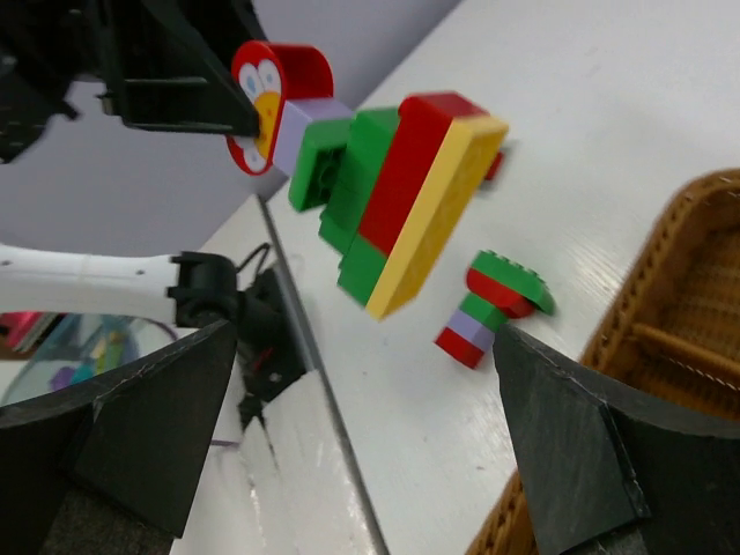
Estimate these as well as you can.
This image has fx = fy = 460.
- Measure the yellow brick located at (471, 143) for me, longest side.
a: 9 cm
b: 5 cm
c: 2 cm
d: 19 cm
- a: 9 cm
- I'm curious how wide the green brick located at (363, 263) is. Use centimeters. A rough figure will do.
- 2 cm
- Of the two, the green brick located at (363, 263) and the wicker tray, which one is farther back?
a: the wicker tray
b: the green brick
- a: the wicker tray
